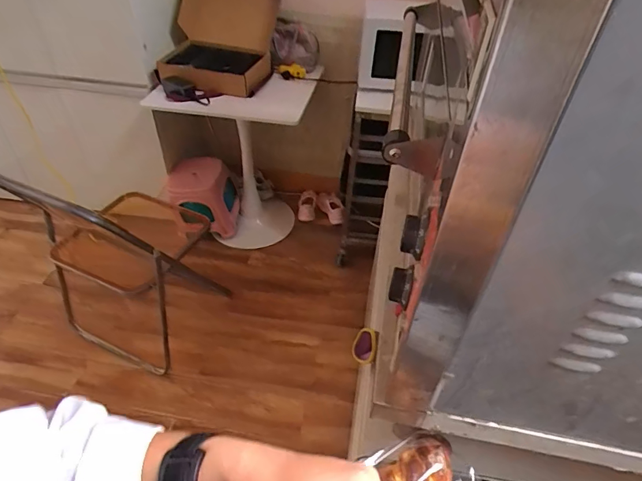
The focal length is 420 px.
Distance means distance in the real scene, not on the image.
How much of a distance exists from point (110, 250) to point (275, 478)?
1.61 m

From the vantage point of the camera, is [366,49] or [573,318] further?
[366,49]

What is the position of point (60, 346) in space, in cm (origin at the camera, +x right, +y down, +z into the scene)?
(-93.5, 38.2, 150.3)

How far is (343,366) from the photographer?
5.018ft

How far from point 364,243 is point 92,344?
1.13 meters

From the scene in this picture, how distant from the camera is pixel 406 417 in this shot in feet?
1.74

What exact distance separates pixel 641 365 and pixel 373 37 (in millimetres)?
1265

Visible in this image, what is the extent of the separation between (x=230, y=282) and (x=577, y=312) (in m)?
1.65

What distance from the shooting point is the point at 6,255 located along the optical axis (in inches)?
69.51

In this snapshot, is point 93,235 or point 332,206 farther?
point 332,206

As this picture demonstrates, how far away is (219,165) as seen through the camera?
6.216 ft

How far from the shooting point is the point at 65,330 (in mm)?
1566

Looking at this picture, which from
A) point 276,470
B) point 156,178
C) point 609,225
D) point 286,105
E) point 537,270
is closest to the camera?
point 276,470

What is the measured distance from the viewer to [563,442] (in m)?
0.50

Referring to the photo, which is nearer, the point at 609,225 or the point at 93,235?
the point at 609,225

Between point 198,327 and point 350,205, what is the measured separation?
2.670ft

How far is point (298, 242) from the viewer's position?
199.9cm

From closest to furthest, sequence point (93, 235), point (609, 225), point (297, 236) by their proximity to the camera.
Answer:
point (609, 225) < point (93, 235) < point (297, 236)

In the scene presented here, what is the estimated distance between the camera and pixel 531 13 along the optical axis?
225 millimetres

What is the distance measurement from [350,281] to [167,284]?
789 millimetres

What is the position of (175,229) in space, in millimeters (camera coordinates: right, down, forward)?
(-661, -51, 1898)

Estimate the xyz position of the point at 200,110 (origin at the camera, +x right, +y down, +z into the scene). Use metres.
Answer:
(-0.411, -0.443, 1.424)

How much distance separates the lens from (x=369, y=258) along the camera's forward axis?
1.84 meters
